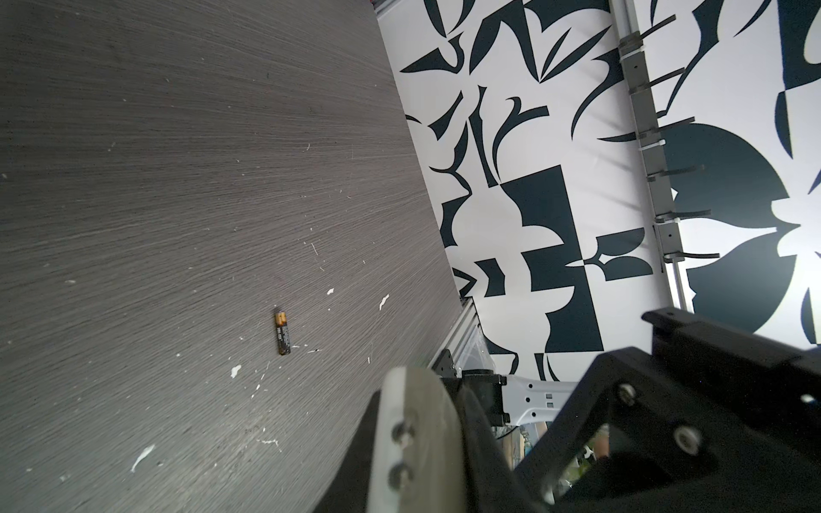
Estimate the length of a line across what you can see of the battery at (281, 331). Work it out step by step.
Real span ≈ 4.5 cm
Opposite edges: (279, 310), (285, 354)
Span in pixels = √((285 - 279)² + (354 - 310)²) = 44 px
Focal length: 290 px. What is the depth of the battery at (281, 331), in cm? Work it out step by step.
Distance from the camera = focal length × real span / span in pixels = 290 × 4.5 / 44 = 29.7 cm
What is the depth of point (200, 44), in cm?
30.2
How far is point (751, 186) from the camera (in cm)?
50.2
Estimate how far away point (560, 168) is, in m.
0.622
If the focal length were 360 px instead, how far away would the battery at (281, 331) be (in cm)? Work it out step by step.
Distance from the camera = focal length × real span / span in pixels = 360 × 4.5 / 44 = 36.8 cm
